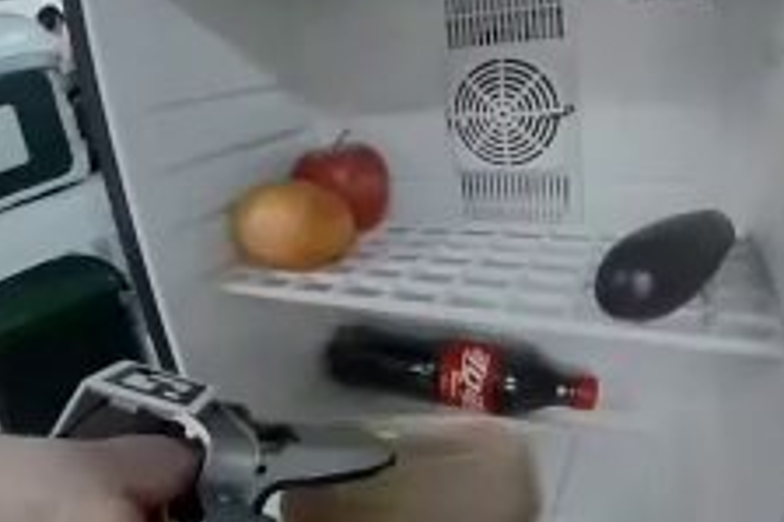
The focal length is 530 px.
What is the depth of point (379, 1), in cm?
38.6
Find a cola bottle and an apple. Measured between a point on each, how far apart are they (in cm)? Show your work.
Cola bottle: at (467, 373), depth ≈ 42.7 cm
Apple: at (348, 180), depth ≈ 39.6 cm
Gap across the image ≈ 18.1 cm
Depth gap = 42.7 - 39.6 = 3.1 cm
Straight-line distance = sqrt(gap across the image^2 + depth gap^2) = sqrt(18.1^2 + 3.1^2) = 18.4 cm
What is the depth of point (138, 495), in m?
0.215
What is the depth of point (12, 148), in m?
0.585
